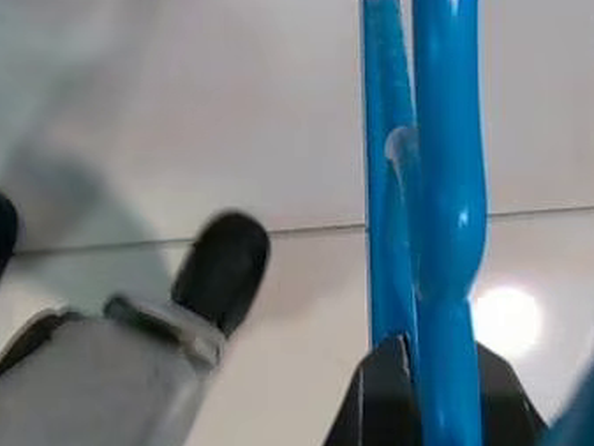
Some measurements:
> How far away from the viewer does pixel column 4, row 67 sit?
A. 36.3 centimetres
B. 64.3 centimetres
B. 64.3 centimetres
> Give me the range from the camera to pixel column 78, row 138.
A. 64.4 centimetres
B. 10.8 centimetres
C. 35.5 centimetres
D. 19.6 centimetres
A. 64.4 centimetres
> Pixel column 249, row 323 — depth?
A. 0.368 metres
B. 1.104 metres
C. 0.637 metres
C. 0.637 metres
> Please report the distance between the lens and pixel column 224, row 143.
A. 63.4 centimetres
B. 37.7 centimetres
A. 63.4 centimetres
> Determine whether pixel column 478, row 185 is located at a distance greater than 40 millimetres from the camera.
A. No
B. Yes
B. Yes
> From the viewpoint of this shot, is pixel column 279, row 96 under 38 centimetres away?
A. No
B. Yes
A. No
